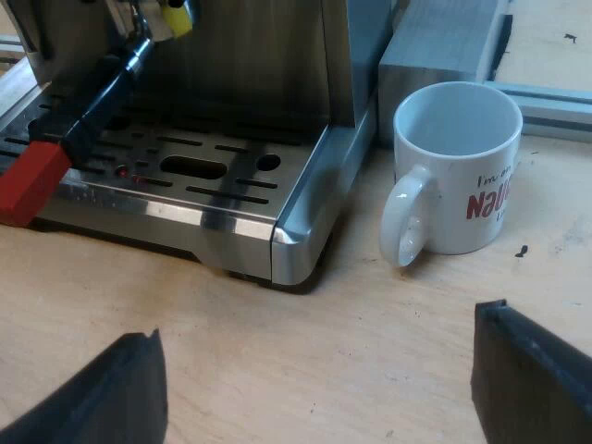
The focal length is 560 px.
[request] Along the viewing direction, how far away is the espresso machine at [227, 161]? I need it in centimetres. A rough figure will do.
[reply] 43 centimetres
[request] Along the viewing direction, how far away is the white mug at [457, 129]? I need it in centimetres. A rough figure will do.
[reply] 41 centimetres
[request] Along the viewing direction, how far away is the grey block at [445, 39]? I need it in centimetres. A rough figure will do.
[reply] 46 centimetres
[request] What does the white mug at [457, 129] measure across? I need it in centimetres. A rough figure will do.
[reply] 7 centimetres
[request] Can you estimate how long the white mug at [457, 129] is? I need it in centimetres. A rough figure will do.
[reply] 12 centimetres
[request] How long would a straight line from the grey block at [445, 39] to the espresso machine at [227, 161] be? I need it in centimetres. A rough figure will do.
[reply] 20 centimetres
